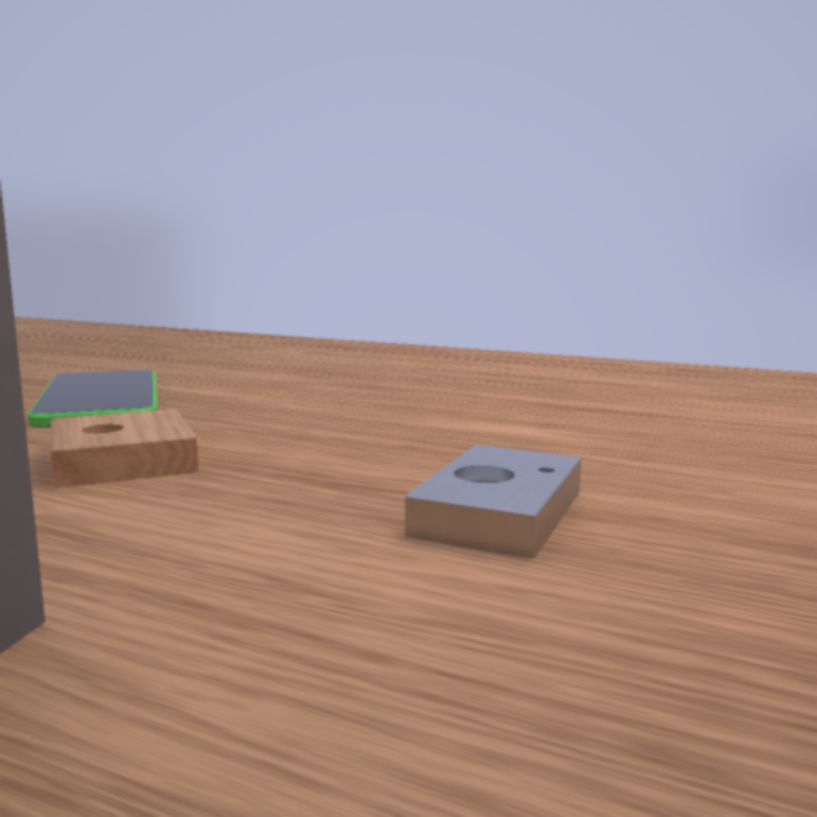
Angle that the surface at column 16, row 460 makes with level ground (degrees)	90°
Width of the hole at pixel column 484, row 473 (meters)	0.024 m
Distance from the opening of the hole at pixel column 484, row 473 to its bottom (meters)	0.007 m
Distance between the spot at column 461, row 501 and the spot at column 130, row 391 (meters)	0.307 m
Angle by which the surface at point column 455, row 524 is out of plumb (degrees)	0°
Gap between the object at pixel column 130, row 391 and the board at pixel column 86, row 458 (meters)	0.049 m
